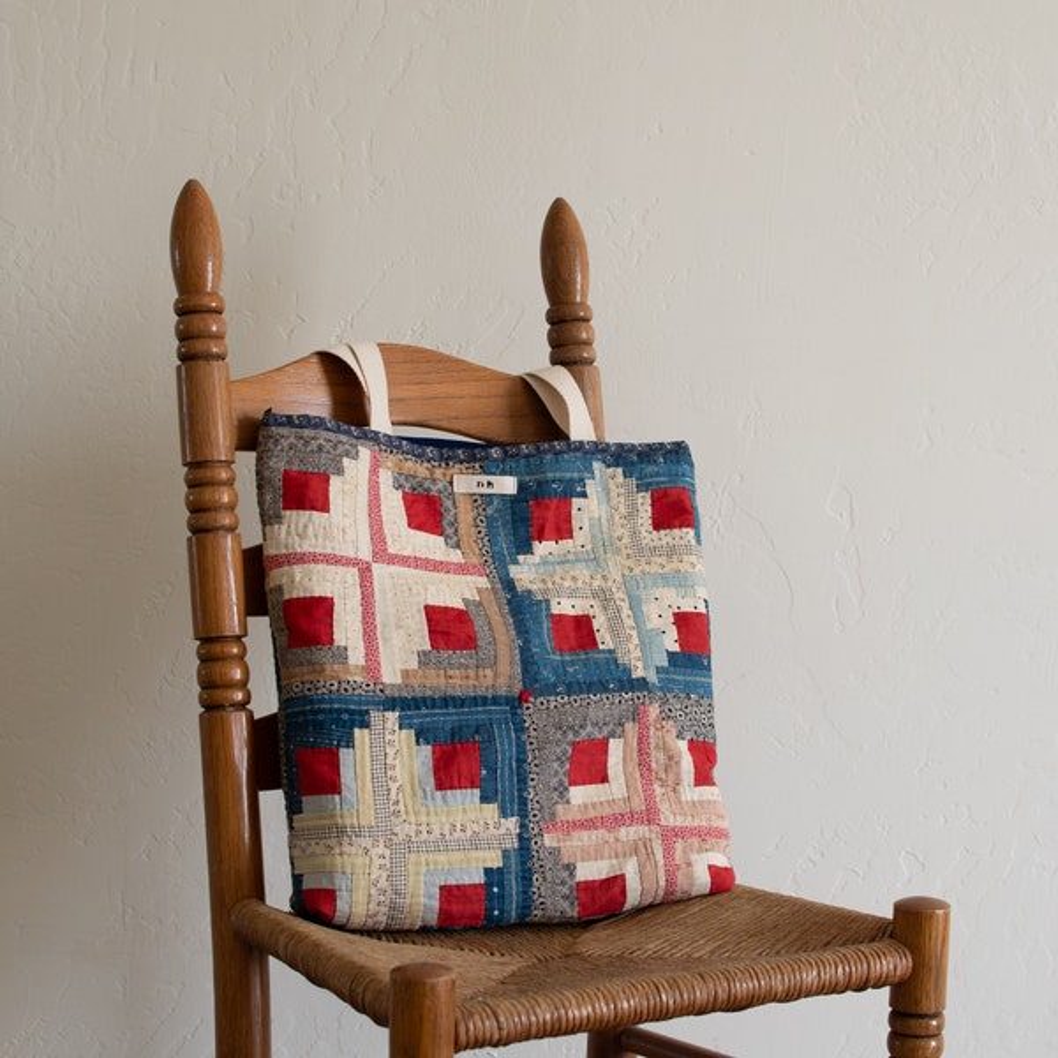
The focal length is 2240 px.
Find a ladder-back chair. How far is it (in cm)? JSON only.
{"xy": [468, 965], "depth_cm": 170.4}
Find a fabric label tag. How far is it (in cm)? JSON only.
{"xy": [485, 484], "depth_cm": 195.8}
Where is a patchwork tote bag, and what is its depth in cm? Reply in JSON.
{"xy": [491, 669], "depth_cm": 188.9}
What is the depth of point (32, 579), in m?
2.135
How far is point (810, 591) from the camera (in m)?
2.316
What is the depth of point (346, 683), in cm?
182.1
